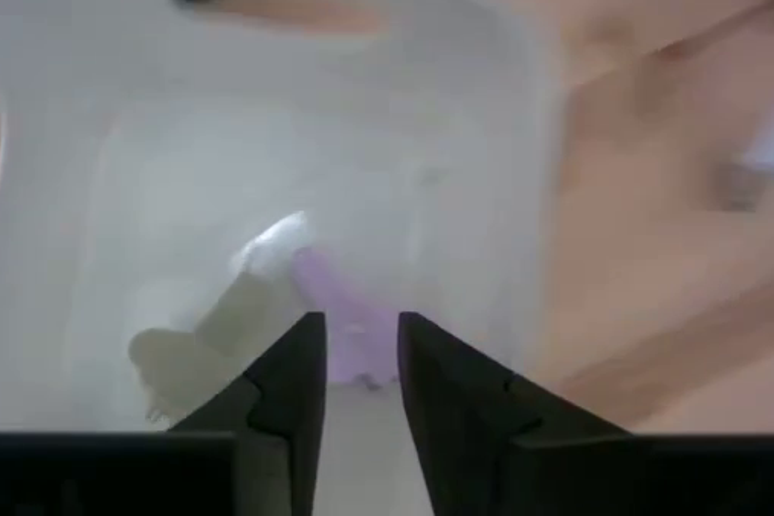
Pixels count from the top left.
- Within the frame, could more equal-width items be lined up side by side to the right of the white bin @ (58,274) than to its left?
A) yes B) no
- A) yes
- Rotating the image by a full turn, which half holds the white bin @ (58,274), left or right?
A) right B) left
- B) left
